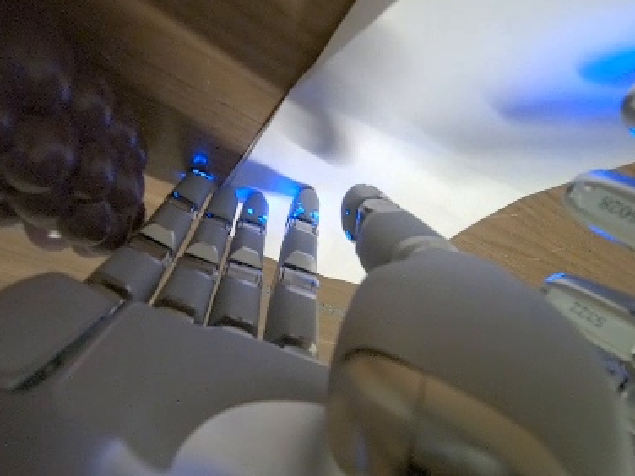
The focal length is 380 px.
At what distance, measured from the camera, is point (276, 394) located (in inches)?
2.46

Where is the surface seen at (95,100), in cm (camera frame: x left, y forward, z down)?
(6.5, 10.2, -3.7)

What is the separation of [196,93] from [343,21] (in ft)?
0.185

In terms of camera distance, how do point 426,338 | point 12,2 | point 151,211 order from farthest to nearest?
1. point 151,211
2. point 12,2
3. point 426,338

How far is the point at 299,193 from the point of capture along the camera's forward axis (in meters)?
0.179

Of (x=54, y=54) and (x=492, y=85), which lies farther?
(x=492, y=85)

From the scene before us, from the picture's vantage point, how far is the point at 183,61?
12.4 centimetres

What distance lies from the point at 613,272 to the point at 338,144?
240 mm

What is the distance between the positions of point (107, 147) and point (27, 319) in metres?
0.066

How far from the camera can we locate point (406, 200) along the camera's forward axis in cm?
19.8

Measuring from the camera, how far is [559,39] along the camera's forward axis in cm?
12.9

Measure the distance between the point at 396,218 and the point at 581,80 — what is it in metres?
0.089

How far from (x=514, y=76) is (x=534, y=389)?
0.116 meters

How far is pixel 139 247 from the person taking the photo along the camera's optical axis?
108mm

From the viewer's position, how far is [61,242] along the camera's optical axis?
124 mm

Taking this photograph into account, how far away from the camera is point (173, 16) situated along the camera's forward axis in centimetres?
11.0

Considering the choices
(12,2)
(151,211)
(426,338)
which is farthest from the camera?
(151,211)

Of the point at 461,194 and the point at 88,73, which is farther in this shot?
the point at 461,194

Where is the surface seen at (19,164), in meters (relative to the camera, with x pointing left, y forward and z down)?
(0.074, 0.085, -0.017)

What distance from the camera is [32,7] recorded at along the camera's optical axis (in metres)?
0.087

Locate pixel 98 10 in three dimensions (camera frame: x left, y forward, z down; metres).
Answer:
(0.066, 0.107, -0.064)

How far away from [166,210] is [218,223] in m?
0.020

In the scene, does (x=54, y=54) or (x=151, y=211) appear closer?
(x=54, y=54)
